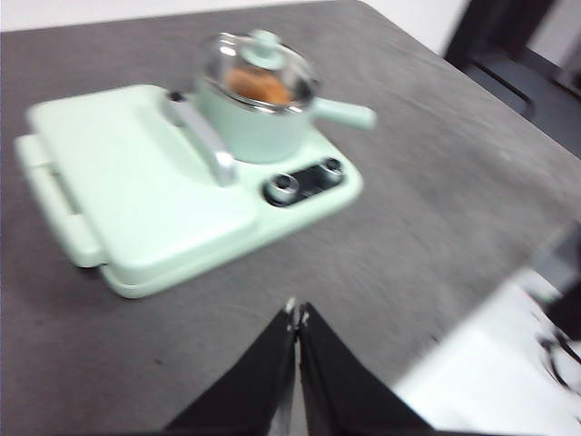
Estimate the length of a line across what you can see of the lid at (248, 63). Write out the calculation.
Physical span: about 15.3 cm
Edges: (211, 41), (310, 100)
Span in pixels = sqrt((310 - 211)^2 + (100 - 41)^2) = 115 px
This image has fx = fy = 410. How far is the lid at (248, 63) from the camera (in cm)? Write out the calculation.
Depth = focal length * physical span / span in pixels = 410 * 15.3 / 115 = 54.5 cm
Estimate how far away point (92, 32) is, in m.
0.731
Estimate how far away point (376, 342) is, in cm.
48.0
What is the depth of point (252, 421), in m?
0.069
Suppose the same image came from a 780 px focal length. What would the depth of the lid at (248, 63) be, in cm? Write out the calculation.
Depth = focal length * physical span / span in pixels = 780 * 15.3 / 115 = 103.8 cm
